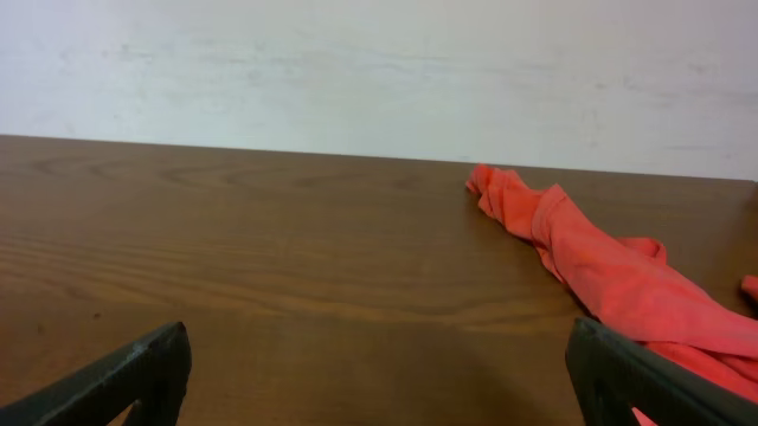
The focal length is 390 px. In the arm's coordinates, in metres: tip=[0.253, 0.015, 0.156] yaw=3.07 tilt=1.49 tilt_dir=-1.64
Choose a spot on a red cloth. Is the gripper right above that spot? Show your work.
Red cloth: at (635, 294)
Going straight down, the gripper lands: below the image
Error right in the image: about 0.201 m
Error up in the image: about 0.162 m
Image right, in the arm's axes = (cos(yaw), sin(yaw)) = (cos(3.07), sin(3.07)) = (-0.997, 0.072)
Image up, in the arm's axes = (-sin(yaw), cos(yaw)) = (-0.072, -0.997)
Move = error right * image right + error up * image up = 0.201 * (-0.997, 0.072) + 0.162 * (-0.072, -0.997) = (-0.212, -0.147) m
Goal = tip + move = (0.253, 0.015) + (-0.212, -0.147) = (0.041, -0.132) m
Distance to move = sqrt((-0.212)^2 + (-0.147)^2) = 0.258 m
Lined up (within 0.02 m)? 0.258 >= 0.02, so no
